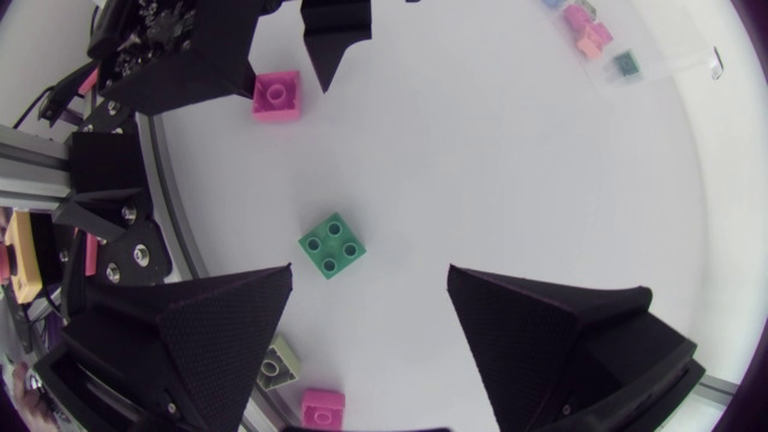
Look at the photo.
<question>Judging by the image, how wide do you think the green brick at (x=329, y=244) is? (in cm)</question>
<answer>Roughly 3.0 centimeters</answer>
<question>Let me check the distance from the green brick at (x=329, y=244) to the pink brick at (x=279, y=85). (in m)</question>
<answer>Roughly 0.113 meters</answer>
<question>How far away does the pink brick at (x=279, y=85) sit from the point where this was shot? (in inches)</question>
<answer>Roughly 6.6 inches</answer>
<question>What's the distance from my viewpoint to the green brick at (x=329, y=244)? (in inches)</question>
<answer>Roughly 6.5 inches</answer>
